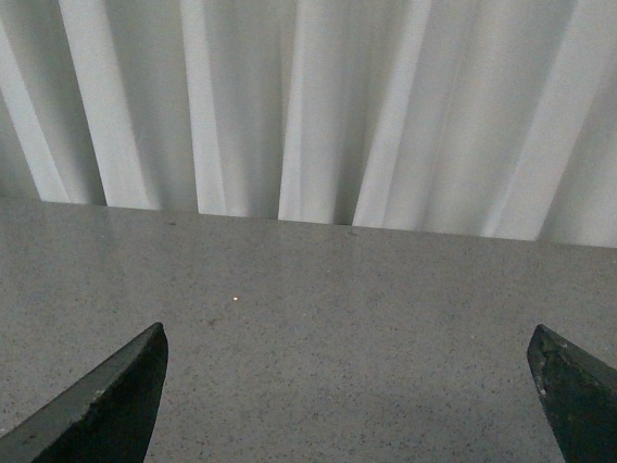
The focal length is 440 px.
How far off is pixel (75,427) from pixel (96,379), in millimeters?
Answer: 12mm
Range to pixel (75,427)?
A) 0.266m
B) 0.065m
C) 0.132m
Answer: B
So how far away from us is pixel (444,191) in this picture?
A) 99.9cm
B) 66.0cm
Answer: B
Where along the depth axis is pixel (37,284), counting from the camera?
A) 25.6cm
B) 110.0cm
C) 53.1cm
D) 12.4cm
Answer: C
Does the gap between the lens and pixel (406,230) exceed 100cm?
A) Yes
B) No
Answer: B
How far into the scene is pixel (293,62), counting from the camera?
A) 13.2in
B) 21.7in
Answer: B
